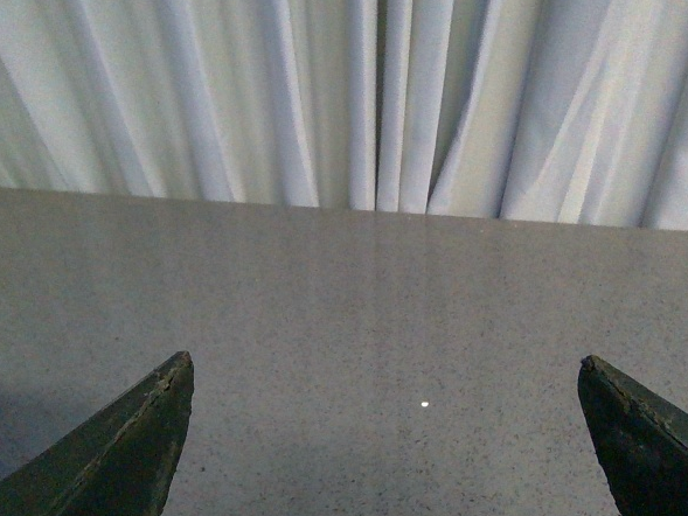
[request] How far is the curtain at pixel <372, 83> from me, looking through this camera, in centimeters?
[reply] 59.0 centimeters
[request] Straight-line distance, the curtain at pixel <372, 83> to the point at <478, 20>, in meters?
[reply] 0.142 meters
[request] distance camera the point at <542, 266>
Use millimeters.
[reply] 546 millimeters
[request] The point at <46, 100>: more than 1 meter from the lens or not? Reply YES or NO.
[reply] NO
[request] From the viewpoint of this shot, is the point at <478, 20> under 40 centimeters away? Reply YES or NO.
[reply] NO
